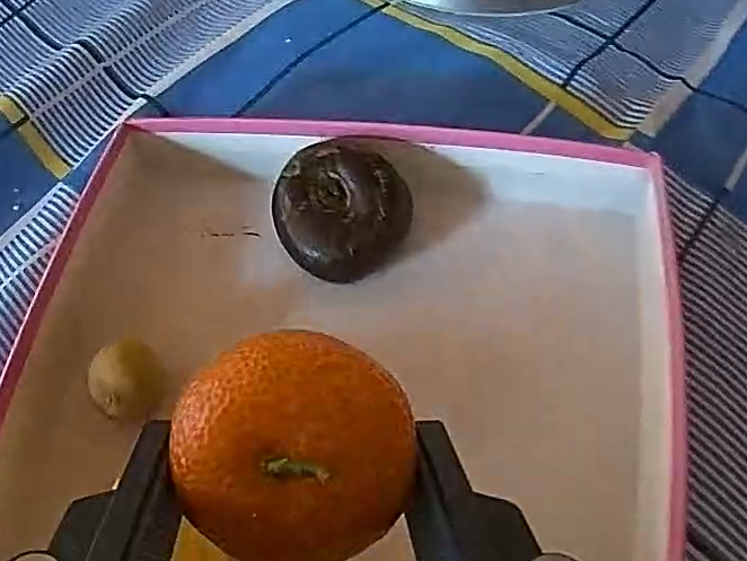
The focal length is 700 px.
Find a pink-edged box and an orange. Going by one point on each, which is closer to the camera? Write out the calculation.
Pink-edged box: at (668, 279), depth ≈ 17.4 cm
Orange: at (292, 450), depth ≈ 10.1 cm
Compare the depths: 10.1 < 17.4
Closer to the camera: orange
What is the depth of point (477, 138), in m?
0.215
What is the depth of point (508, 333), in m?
0.204
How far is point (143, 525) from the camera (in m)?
0.090
